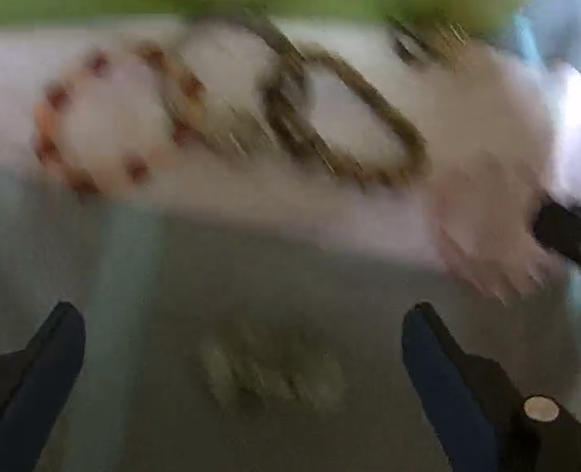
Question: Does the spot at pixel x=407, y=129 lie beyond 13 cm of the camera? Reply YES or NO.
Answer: YES.

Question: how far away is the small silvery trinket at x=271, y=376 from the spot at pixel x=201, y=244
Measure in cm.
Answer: I'd say 4.8 cm.

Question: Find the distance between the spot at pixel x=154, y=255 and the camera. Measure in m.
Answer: Approximately 0.150 m.

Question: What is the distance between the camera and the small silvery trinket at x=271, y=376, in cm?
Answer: Maybe 15.3 cm.

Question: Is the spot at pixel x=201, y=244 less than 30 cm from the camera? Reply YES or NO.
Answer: YES.

